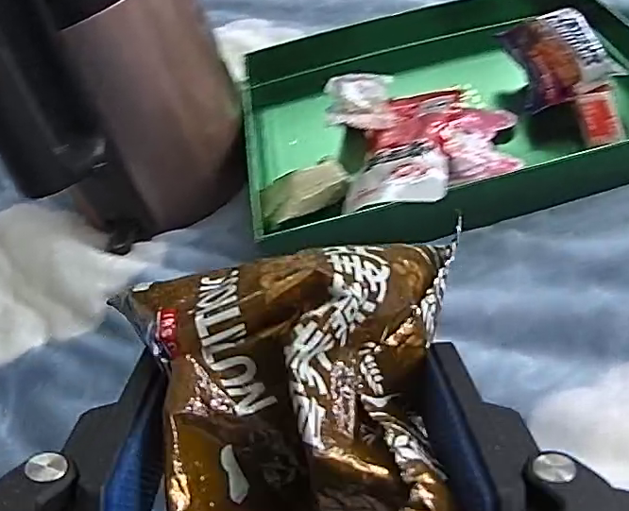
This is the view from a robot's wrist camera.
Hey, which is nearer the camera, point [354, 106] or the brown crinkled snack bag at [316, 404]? the brown crinkled snack bag at [316, 404]
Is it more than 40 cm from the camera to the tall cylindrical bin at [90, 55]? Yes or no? no
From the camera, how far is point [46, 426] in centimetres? 27.7 cm
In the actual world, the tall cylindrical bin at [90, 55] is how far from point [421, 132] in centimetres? 19.9 cm
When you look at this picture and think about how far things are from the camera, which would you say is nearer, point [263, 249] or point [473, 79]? point [263, 249]
